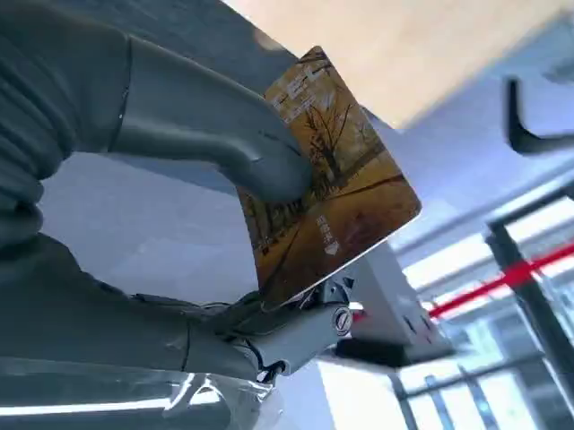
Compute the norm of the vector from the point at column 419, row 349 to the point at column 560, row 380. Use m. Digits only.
2.52
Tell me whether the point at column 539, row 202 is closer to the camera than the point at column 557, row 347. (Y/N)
N.
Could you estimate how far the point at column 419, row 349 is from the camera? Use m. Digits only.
0.96
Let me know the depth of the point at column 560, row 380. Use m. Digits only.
2.67
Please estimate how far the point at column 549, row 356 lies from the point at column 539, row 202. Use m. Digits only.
1.27
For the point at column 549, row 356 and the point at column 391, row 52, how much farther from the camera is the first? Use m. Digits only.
2.34
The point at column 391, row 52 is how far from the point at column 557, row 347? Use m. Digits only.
3.23
